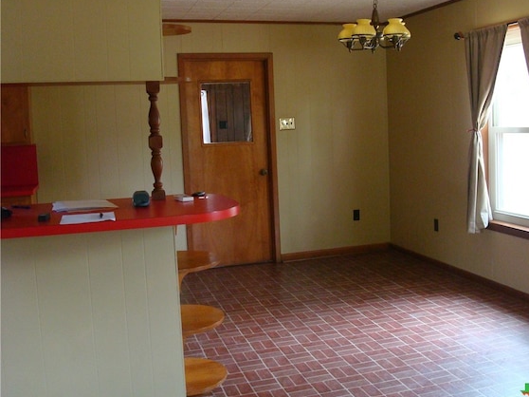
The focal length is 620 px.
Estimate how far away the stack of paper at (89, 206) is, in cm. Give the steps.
Edge pixels: (52, 207), (115, 204)
Physical span ~ 31.4 cm
Span in the image = sqrt((115 - 52)**2 + (207 - 204)**2) = 63 px
Depth = focal length * physical span / span in the image = 620 * 31.4 / 63 = 309.0 cm
